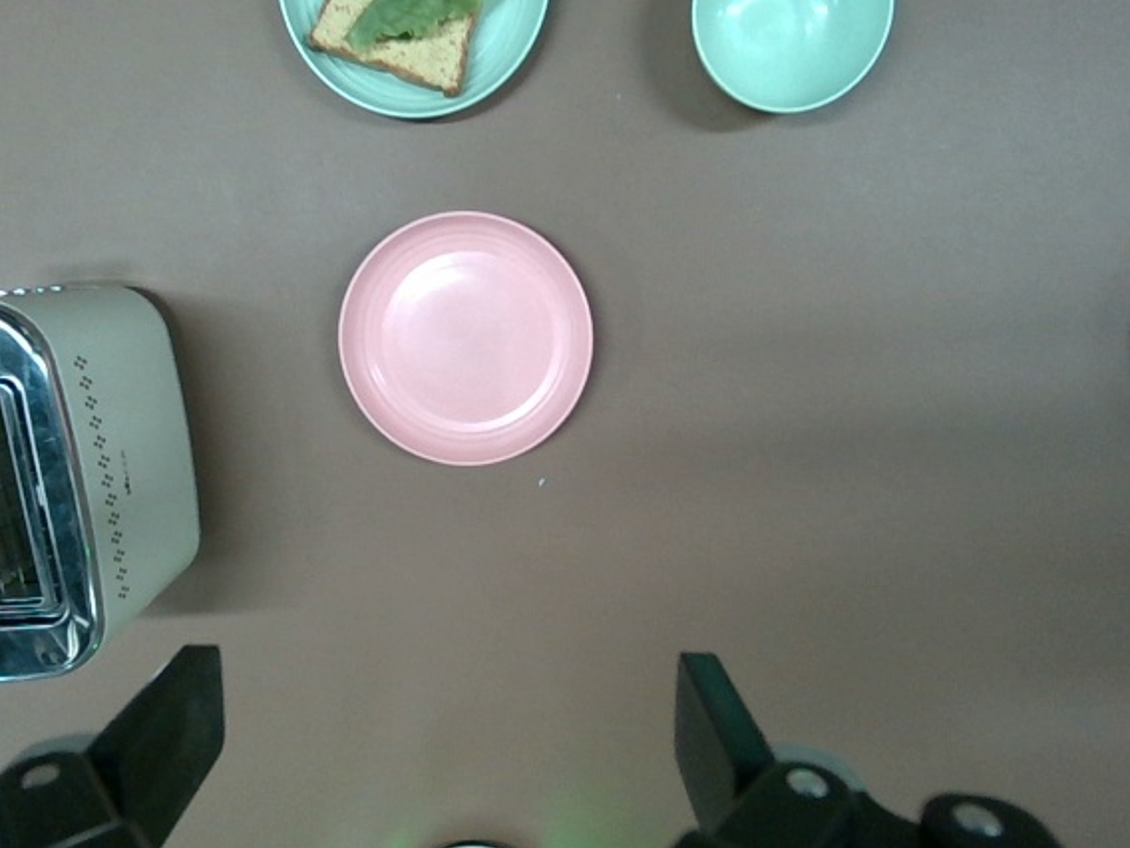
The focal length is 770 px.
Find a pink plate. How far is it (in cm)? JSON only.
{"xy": [464, 323], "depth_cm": 62.0}
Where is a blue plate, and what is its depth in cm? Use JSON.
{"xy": [514, 14], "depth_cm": 56.1}
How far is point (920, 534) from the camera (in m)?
0.642
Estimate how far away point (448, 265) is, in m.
0.611
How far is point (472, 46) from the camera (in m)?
0.570
